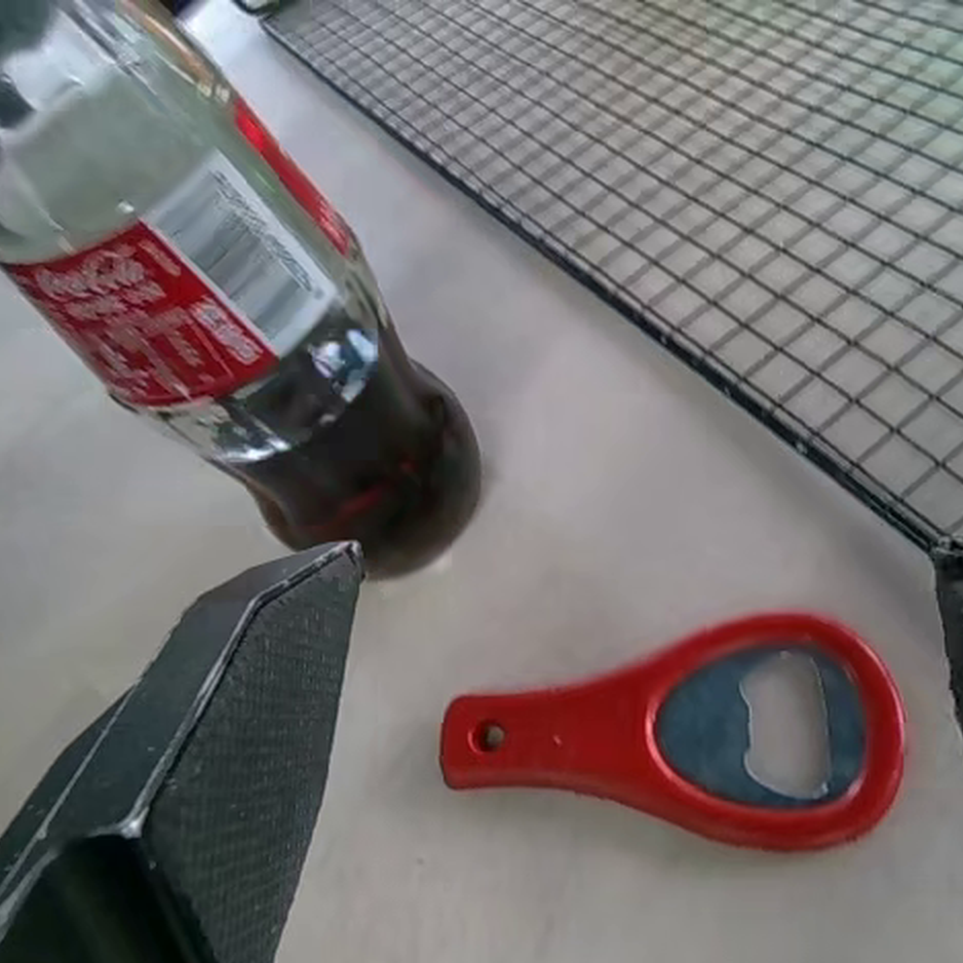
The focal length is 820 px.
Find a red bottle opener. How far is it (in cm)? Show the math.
Position in the image: (649, 738)
Opposite edges: (442, 730), (904, 730)
Apparent size = 904 − 442 = 462 px
Actual size ≈ 9.1 cm
Depth = focal length × actual size / apparent size = 820 × 9.1 / 462 = 16.2 cm
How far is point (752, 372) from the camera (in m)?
0.203
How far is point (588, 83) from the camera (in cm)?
28.7
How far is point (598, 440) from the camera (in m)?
0.207
